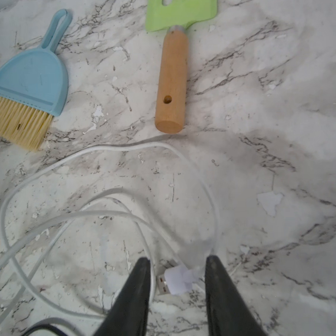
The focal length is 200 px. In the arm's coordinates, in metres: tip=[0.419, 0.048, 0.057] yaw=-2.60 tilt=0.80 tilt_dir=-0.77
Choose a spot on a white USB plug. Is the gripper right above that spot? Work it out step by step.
White USB plug: pixel (176, 281)
Spot straight below the gripper: (191, 255)
Gap right in the image ~ -0.009 m
Gap up in the image ~ -0.015 m
Image right, in the arm's axes = (cos(yaw), sin(yaw)) = (cos(-2.60), sin(-2.60)) = (-0.857, -0.516)
Image up, in the arm's axes = (-sin(yaw), cos(yaw)) = (0.516, -0.857)
Move = gap right * image right + gap up * image up = -0.009 * (-0.857, -0.516) + (-0.015) * (0.516, -0.857) = (0.000, 0.017) m
Goal = tip + move = (0.419, 0.048) + (0.000, 0.017) = (0.419, 0.065) m
Length of the move = sqrt(0.000**2 + 0.017**2) = 0.017 m
Lined up (within 0.02 m)? 0.017 < 0.02, so yes
